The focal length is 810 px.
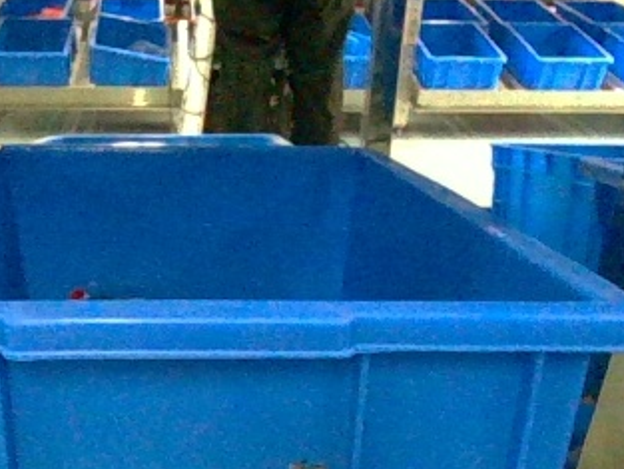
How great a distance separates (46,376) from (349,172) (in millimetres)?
502

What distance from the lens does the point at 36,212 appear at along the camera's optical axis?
72.4 centimetres

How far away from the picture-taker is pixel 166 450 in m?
0.29

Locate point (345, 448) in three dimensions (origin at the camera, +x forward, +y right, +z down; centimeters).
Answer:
(30.4, 1.3, 8.2)

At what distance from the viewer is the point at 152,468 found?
0.966 ft

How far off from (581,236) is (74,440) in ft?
2.51

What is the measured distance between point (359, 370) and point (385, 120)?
0.86 meters

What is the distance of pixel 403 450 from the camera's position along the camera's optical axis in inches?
12.17

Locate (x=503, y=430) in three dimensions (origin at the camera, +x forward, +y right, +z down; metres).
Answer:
(0.313, 0.074, 0.076)

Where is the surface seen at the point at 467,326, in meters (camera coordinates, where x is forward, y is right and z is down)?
(0.290, 0.054, 0.033)

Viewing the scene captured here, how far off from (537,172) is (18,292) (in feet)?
2.17

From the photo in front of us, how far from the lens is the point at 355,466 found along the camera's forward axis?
0.30 m

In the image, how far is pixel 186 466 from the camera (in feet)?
0.97

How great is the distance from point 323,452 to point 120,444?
0.08 metres

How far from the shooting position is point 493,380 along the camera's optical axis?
305mm

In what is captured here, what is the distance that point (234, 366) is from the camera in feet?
0.93

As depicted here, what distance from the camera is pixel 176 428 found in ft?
0.95
